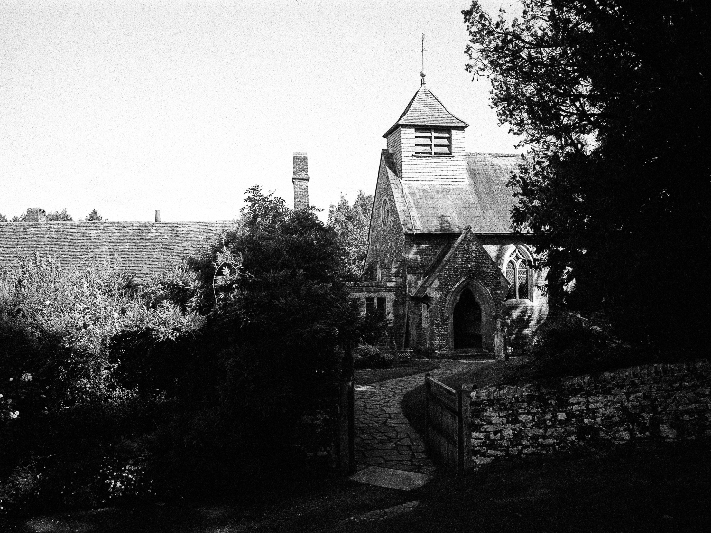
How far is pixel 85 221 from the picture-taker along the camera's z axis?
27586mm

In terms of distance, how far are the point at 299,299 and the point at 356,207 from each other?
48.0 m

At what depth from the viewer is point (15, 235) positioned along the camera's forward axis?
25952 mm

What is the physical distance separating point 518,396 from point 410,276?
1693 centimetres

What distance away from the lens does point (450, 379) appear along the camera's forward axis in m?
17.0

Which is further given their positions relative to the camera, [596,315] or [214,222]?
[214,222]

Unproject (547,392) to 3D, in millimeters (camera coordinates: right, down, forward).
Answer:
(2980, 1952, 8830)

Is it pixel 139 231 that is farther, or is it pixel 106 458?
pixel 139 231

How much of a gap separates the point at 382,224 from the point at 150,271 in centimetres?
1196

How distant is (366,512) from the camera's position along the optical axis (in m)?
8.05

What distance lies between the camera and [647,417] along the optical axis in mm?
8461

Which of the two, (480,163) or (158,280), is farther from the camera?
(480,163)

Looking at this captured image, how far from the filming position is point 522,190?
11766 mm

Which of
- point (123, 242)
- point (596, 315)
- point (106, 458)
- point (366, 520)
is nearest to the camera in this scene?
point (366, 520)

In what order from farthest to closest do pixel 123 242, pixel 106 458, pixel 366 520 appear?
pixel 123 242 → pixel 106 458 → pixel 366 520

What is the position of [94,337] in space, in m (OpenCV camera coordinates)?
(-4.49, 1.22, 9.58)

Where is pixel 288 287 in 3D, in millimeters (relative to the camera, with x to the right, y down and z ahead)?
(-1169, 373, 9822)

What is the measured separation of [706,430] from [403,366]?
47.4ft

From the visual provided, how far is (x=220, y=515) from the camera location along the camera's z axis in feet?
28.2

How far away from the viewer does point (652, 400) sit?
27.7 ft

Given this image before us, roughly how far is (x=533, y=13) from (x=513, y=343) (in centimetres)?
1745

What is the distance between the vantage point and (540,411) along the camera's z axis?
8874mm

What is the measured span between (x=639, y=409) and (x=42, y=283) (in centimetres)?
1045
